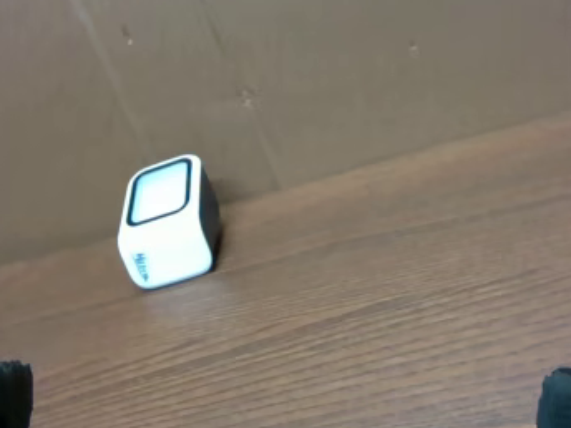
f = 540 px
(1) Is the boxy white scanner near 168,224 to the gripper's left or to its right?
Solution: left
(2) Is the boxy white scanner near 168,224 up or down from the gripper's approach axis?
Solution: down
